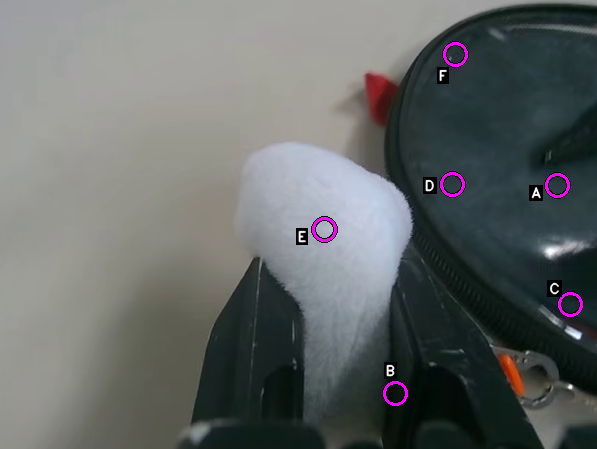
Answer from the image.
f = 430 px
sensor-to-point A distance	16 cm
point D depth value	16 cm
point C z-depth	13 cm
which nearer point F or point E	point E
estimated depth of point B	7 cm
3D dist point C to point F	12 cm
